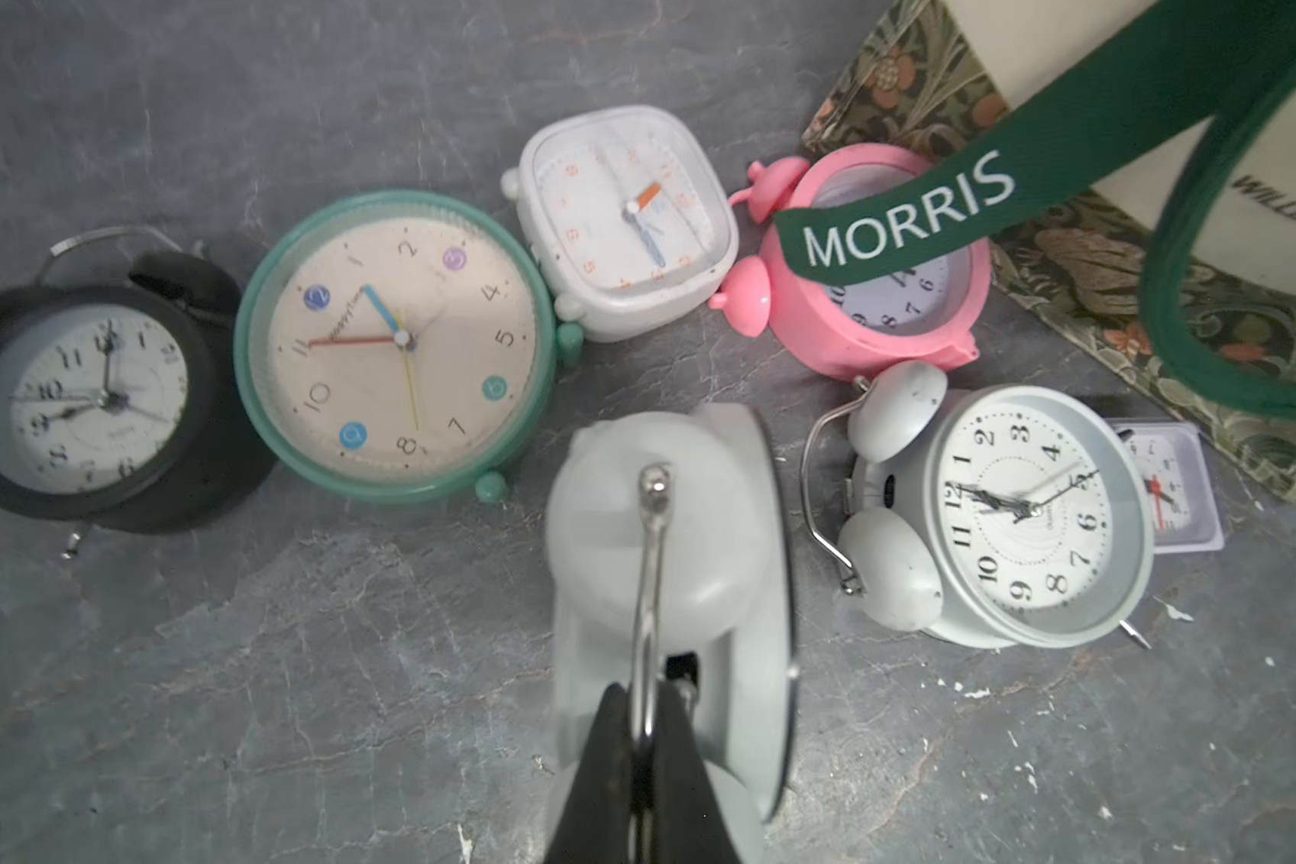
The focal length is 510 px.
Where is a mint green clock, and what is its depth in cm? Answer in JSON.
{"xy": [400, 340], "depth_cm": 21.1}
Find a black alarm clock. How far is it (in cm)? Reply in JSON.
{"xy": [100, 429], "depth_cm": 18.8}
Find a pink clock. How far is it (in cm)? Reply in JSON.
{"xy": [874, 324], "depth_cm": 25.0}
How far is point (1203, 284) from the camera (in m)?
0.223
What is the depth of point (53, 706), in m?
0.200
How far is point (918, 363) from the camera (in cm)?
22.9
